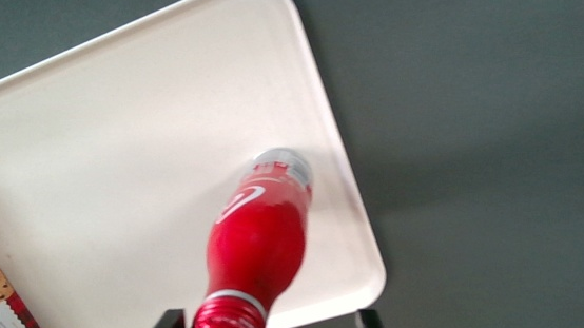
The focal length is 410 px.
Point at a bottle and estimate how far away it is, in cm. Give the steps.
Location: (260, 250)
Edges: (206, 255), (294, 277)
Size in pixels = sqrt((294 - 206)**2 + (277 - 255)**2) = 91 px
Real size ~ 4.1 cm
Depth = focal length * real size / size in pixels = 410 * 4.1 / 91 = 18.5 cm
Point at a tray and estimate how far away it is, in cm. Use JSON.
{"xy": [108, 164], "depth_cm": 32.1}
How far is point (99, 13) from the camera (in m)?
0.29
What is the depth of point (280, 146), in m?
0.31
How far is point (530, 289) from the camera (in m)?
0.33
